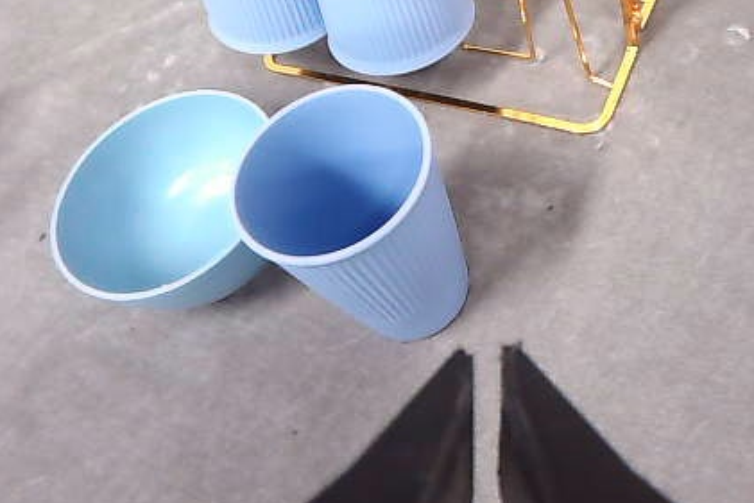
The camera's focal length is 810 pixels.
The ribbed blue cup at 355,210 — how wide is it in reality, in m? 0.076
The ribbed blue cup at 355,210 length, in m? 0.109
Please report the distance between the lens and the ribbed blue cup at 355,210. In m, please. 0.373
For the log: distance between the ribbed blue cup at 355,210 and the teal-blue bowl at 158,196, in m? 0.140
